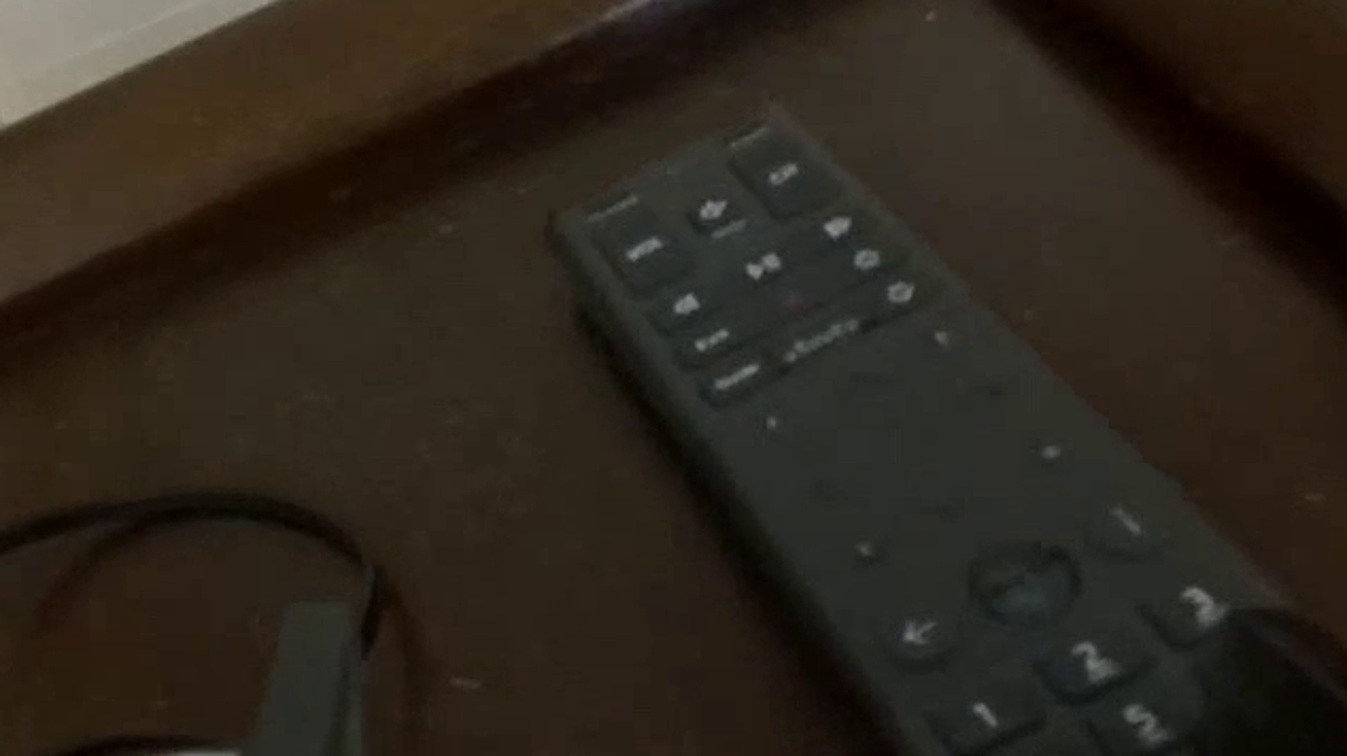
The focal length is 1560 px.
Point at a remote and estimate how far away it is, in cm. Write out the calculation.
Pixel: (1006, 572)
Opposite edges: (870, 709), (1177, 490)
Apparent span = √((1177 - 870)² + (709 - 490)²) = 377 px
True span ≈ 4.5 cm
Distance from the camera = focal length × true span / apparent span = 1560 × 4.5 / 377 = 18.6 cm
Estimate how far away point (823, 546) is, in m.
0.201
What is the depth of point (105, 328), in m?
0.315
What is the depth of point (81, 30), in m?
1.416
